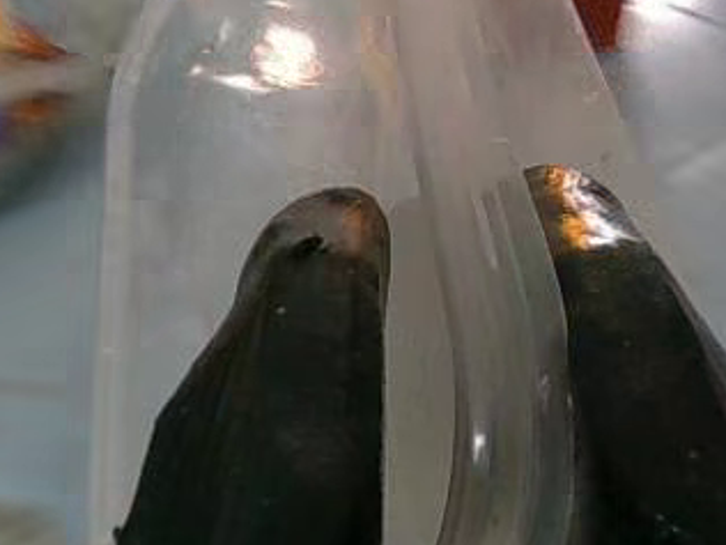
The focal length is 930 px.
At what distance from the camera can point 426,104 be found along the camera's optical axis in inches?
3.36

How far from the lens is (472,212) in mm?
80

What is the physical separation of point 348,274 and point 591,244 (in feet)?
0.07

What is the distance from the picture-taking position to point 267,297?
7.1 cm

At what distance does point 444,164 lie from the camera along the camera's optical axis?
0.08 metres

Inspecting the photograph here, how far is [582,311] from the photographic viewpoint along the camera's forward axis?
0.07 m

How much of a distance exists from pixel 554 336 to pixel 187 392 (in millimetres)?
28

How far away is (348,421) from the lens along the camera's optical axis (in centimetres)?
6.4

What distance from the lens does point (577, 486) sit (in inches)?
2.57

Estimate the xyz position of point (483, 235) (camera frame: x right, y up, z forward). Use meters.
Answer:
(0.010, 0.003, 0.078)

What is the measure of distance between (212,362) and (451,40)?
3.9 cm

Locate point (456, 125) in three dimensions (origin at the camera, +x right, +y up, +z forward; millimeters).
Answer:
(8, 13, 84)

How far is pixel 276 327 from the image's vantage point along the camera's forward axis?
69 millimetres
